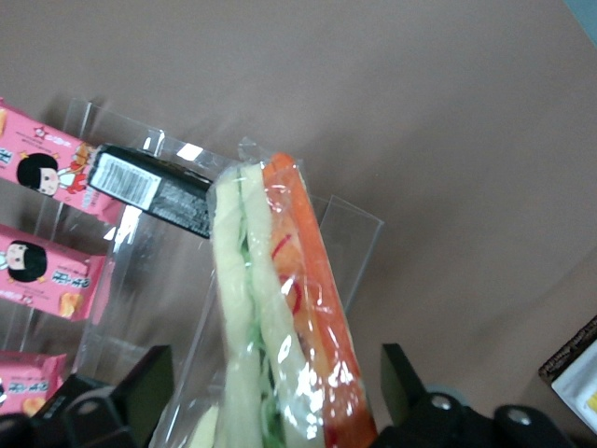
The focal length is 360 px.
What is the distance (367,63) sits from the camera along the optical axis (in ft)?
1.090

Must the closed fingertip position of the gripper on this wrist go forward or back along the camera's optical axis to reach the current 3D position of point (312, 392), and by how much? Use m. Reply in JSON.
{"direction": "back", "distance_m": 0.032}

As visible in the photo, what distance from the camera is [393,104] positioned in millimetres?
340

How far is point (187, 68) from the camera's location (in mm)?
321

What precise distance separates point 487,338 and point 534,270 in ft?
0.291

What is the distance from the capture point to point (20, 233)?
281mm

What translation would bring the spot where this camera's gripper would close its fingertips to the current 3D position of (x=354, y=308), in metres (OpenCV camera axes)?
(0.063, 0.033, 0.216)

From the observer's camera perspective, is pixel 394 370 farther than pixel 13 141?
No

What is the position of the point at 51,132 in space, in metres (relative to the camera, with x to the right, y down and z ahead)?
(-0.182, -0.067, 0.258)

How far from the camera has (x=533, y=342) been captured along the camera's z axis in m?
0.392

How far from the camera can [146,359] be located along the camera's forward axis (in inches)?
4.90

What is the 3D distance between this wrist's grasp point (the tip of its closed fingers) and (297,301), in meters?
0.028

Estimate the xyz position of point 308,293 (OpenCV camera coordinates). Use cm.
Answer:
(0.2, 2.7, 14.3)

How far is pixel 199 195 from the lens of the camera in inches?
7.80

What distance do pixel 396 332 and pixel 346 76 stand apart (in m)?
0.263

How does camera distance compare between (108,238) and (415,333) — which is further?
(415,333)

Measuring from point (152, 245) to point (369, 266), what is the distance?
0.702 feet

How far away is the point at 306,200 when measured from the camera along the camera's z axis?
0.561 ft

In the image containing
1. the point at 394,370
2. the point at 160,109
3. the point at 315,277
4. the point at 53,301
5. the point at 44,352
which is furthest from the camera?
the point at 44,352

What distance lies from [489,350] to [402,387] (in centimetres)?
34.5

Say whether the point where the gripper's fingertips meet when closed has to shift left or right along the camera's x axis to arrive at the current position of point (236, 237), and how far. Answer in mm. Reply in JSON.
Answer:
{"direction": "left", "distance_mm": 20}

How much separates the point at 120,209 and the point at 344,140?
0.205 meters

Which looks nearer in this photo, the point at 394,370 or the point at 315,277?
the point at 394,370

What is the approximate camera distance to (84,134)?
32.3 cm

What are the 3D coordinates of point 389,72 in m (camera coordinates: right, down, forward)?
(0.081, -0.143, 0.335)

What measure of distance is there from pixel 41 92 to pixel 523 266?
496mm

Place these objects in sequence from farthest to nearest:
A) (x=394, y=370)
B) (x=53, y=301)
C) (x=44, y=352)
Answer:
(x=44, y=352), (x=53, y=301), (x=394, y=370)
